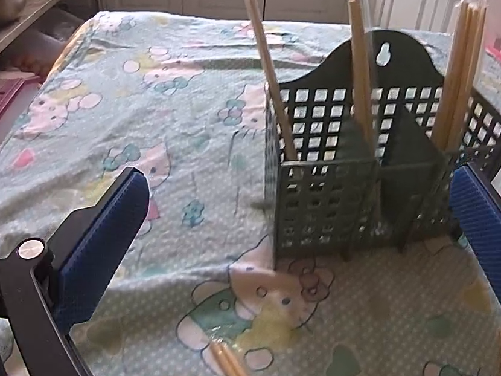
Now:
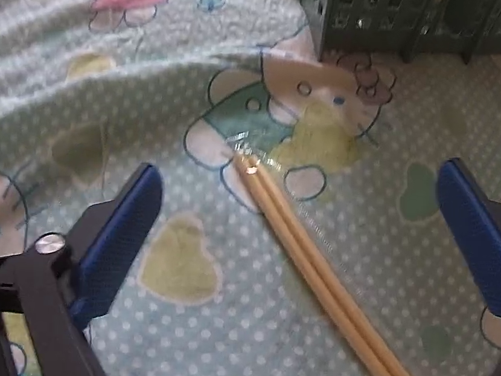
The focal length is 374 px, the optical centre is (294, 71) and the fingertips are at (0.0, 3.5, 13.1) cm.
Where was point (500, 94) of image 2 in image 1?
[427, 276]
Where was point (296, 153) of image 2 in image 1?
[253, 339]
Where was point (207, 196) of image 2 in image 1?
[192, 368]
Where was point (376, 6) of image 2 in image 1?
[313, 230]
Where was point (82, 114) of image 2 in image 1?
[105, 312]
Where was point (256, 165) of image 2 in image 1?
[224, 348]
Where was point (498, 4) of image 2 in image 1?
[423, 209]
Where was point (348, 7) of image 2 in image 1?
[291, 234]
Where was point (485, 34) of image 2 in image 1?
[415, 228]
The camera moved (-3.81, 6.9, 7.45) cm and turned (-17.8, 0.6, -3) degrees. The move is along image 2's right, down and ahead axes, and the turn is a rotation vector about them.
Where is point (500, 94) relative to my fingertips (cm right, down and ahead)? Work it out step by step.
Match in image 1: (427, 276)
Lens distortion: large, but it mostly cancels out here
Corrected for the turn = (427, 276) rotated by (17.8, -0.6, 3) degrees = (402, 148)
Parallax in x = 402 - 500 = -98 px
Pixels from centre = 402 - 294 = 108 px
Depth = (focal length * move right - pixels from centre * move ahead) / parallax = (374 * (-3.81) - 108 * 7.45) / (-98) = (-1424.94 - 804.6) / (-98) = -2229.54 / (-98) = 22.8 cm
Right of the camera ~ 14.2 cm
Down from the camera ~ 1.5 cm
Offset = (right, down, depth) - fingertips = (14.2, 1.5, 22.8) - (0.0, 3.5, 13.1) = (14.2, -2.0, 9.7) cm
Between the fingers? no
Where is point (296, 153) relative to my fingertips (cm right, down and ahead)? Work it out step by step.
Match in image 1: (253, 339)
Lens distortion: too large to triangulate
Estimated depth ~ 17.0 cm
Right of the camera = (x - centre x) * depth / focal length = (296 - 294) * 17.0 / 374 = 0.1 cm
Down from the camera = (y - centre y) * depth / focal length = (153 - 71) * 17.0 / 374 = 3.7 cm
Offset = (right, down, depth) - fingertips = (0.1, 3.7, 17.0) - (0.0, 3.5, 13.1) = (0.1, 0.2, 3.9) cm
Between the fingers? no
